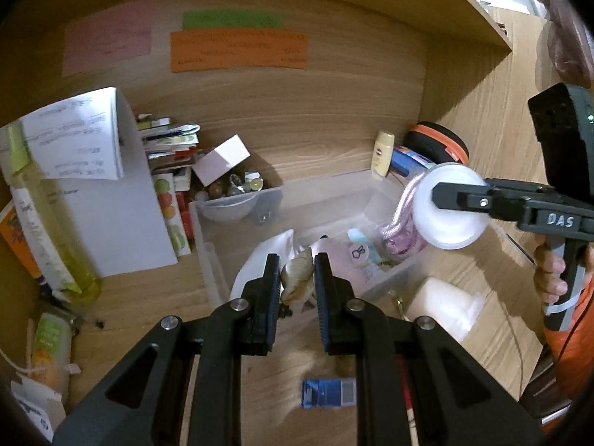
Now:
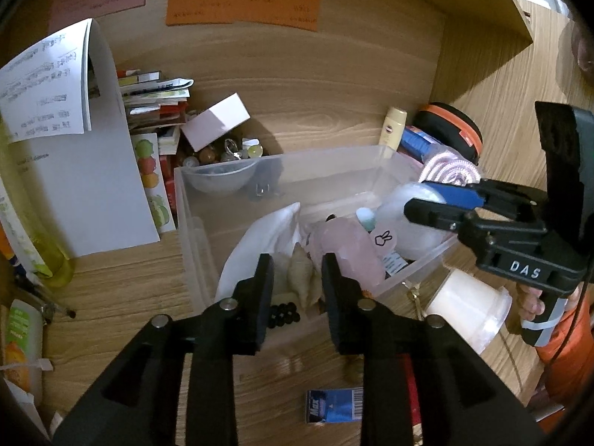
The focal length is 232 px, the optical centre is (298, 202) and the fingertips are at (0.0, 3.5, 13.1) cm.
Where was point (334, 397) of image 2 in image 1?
[325, 386]
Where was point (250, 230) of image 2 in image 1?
[255, 251]
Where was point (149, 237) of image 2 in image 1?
[168, 259]
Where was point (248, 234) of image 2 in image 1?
[254, 255]
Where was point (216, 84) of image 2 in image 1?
[221, 124]
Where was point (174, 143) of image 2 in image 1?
[187, 180]
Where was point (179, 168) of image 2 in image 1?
[193, 202]
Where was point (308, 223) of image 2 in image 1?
[304, 244]
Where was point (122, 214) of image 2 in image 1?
[145, 241]
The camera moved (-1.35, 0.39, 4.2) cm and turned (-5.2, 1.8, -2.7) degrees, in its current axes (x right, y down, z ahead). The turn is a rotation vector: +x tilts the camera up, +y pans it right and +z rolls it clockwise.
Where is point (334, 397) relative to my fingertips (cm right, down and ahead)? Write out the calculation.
Match in image 1: (325, 386)
Lens distortion: too large to triangulate
Depth by eye ≈ 11.4 cm
Right of the camera ≈ 2.4 cm
Down from the camera ≈ 13.2 cm
Offset = (right, down, depth) - fingertips = (2.4, 13.2, 11.4) - (0.0, 3.5, 13.1) = (2.4, 9.7, -1.7) cm
Is that point where the fingertips would close? no
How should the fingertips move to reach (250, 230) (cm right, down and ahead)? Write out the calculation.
Match in image 1: (255, 251)
Lens distortion: small
Corrected for the turn = (255, 251) rotated by (5.2, -1.8, 2.7) degrees = (246, 227)
Shift in x = 246 - 250 = -4 px, too small to triangulate
Depth by eye ≈ 14.3 cm
Right of the camera = (x - centre x) · depth / focal length = (250 - 298) · 14.3 / 232 = -3.0 cm
Down from the camera = (y - centre y) · depth / focal length = (230 - 202) · 14.3 / 232 = 1.7 cm
Offset = (right, down, depth) - fingertips = (-3.0, 1.7, 14.3) - (0.0, 3.5, 13.1) = (-3.0, -1.8, 1.2) cm
Is that point where the fingertips would close? no
